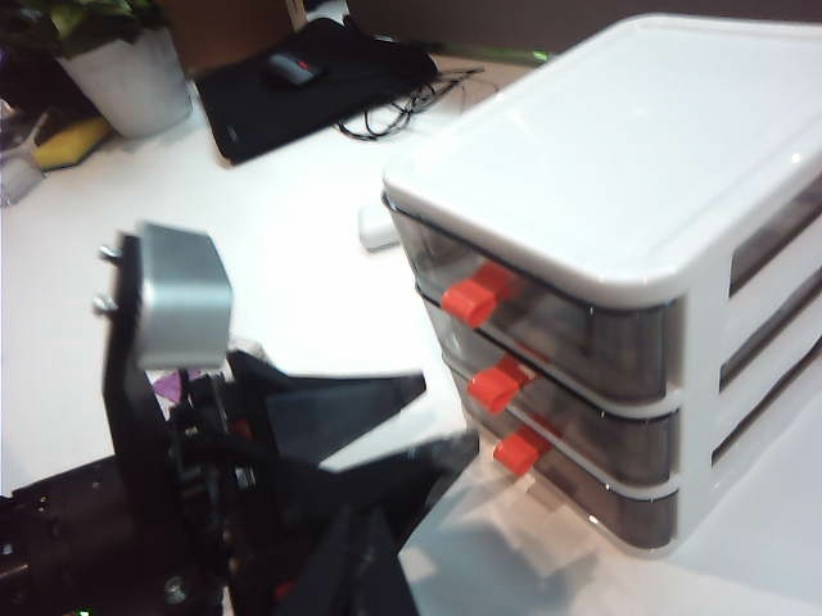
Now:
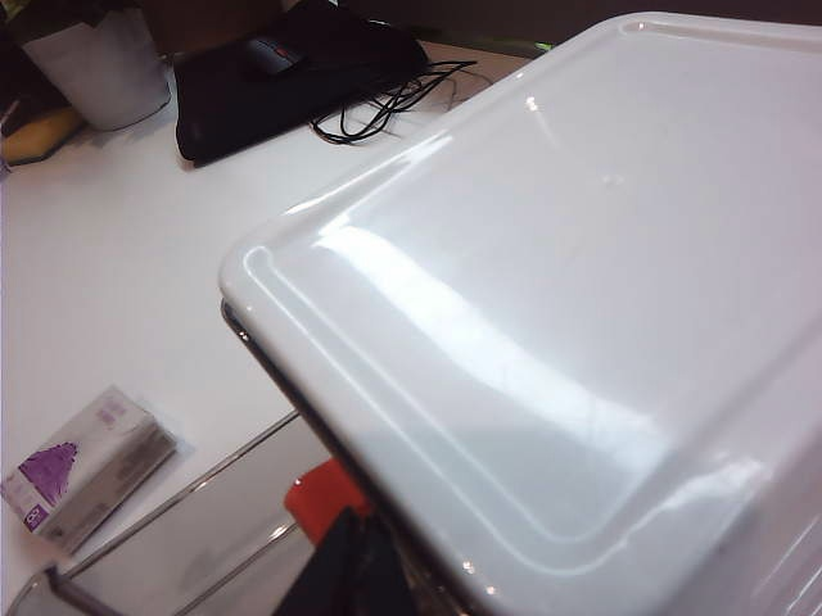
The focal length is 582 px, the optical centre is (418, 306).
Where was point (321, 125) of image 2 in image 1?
[347, 126]
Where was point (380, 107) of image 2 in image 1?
[399, 110]
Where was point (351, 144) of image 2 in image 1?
[378, 141]
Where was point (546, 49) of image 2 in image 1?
[541, 57]
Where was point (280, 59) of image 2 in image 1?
[302, 71]
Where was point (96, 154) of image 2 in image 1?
[130, 159]
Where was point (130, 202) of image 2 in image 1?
[177, 196]
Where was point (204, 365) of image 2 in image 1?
[283, 315]
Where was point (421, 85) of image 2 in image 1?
[434, 91]
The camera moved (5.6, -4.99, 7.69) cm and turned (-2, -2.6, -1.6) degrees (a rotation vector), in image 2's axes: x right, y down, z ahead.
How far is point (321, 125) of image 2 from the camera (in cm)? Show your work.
In image 1: (347, 126)
Lens distortion: small
Without the rotation = (347, 126) rotated by (2, 2.6, 1.6) degrees = (378, 103)
Parallax in x = 378 - 321 = 57 px
Pixels from centre = 378 - 418 = -40 px
Depth = (focal length * move right - pixels from centre * move ahead) / parallax = (582 * 5.6 - (-40) * 7.69) / 57 = (3259.2 - (-307.6)) / 57 = 3566.8 / 57 = 62.6 cm
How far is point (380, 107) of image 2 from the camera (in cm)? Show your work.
In image 1: (399, 110)
Lens distortion: small
Without the rotation = (399, 110) rotated by (2, 2.6, 1.6) degrees = (431, 87)
Parallax in x = 431 - 380 = 51 px
Pixels from centre = 431 - 418 = 13 px
Depth = (focal length * move right - pixels from centre * move ahead) / parallax = (582 * 5.6 - 13 * 7.69) / 51 = (3259.2 - 99.97) / 51 = 3159.23 / 51 = 61.9 cm
